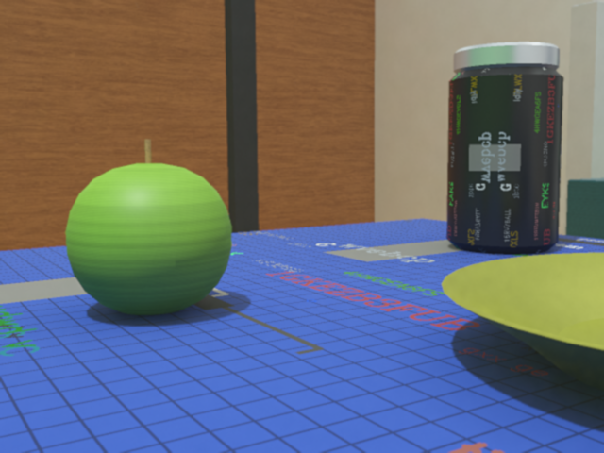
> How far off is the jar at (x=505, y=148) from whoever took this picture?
Depth: 0.431 meters.
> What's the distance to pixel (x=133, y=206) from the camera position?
I'd estimate 0.259 meters.
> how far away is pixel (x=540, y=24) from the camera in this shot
3.657 meters from the camera.
